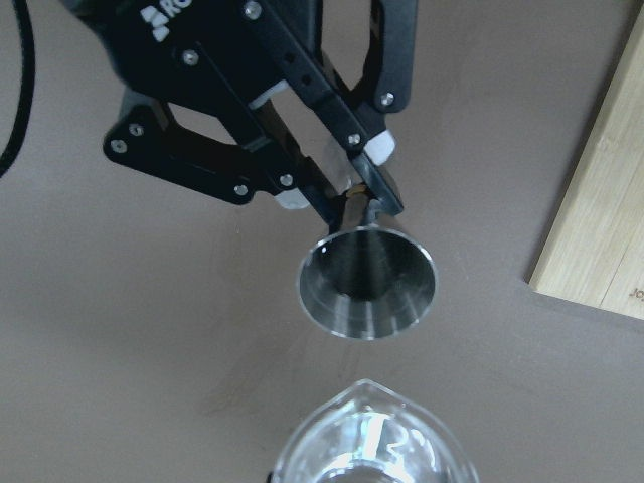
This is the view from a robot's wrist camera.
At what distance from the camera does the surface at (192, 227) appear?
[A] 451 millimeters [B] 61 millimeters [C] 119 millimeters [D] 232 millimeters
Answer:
A
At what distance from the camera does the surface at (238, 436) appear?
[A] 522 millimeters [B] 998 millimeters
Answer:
A
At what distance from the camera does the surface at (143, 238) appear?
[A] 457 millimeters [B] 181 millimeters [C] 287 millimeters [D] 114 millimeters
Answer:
A
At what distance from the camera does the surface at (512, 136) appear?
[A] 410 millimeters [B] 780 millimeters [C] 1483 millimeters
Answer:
A
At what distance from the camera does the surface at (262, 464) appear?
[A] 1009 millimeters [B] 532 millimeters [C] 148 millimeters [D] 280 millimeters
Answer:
B
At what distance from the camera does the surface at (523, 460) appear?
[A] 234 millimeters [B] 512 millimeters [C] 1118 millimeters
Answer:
B
